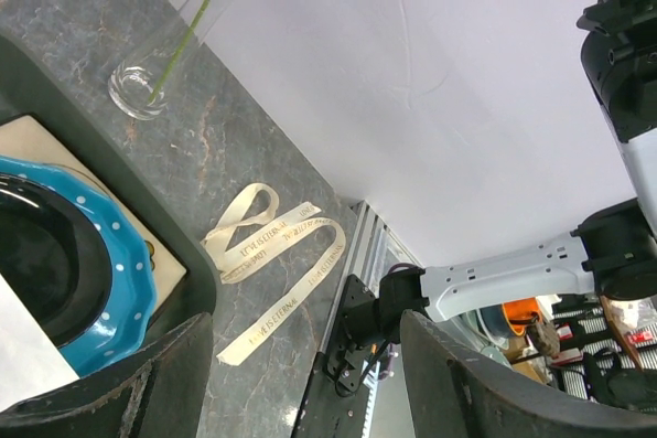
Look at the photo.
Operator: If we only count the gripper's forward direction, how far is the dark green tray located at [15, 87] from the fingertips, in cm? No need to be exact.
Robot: 30 cm
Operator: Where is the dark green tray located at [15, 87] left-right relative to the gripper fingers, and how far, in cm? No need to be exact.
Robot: left by 27 cm
